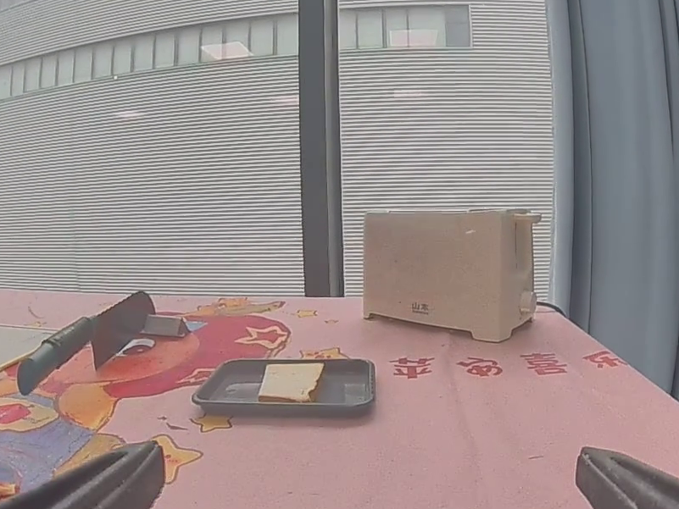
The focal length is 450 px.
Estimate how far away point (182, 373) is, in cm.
43.5
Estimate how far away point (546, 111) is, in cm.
107.7
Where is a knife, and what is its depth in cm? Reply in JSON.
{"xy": [111, 329], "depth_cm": 46.7}
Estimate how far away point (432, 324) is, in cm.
57.8
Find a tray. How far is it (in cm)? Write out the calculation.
Location: (230, 392)
Endpoints: (199, 388), (374, 388)
Span in pixels = 374 − 199 = 175 px
Real span ≈ 16.3 cm
Distance = focal length × real span ÷ span in pixels = 450 × 16.3 ÷ 175 = 41.9 cm
